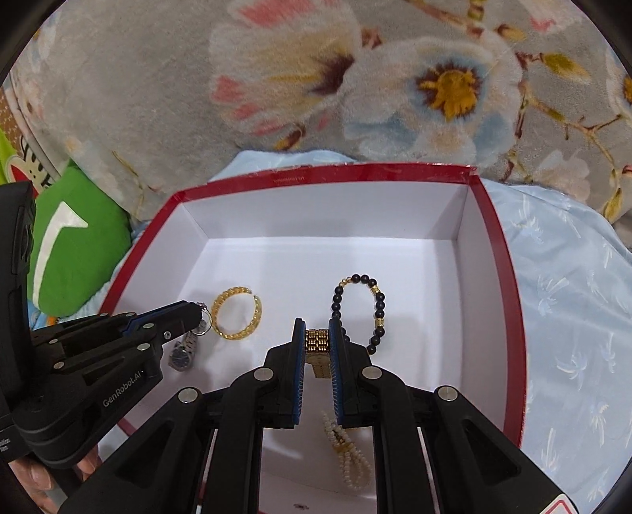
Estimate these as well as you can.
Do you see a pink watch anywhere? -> no
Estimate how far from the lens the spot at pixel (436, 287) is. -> 0.200 m
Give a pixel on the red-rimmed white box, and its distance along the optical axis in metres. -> (510, 285), 0.101 m
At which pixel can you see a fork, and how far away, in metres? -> no fork visible
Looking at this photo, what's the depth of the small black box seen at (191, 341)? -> not found
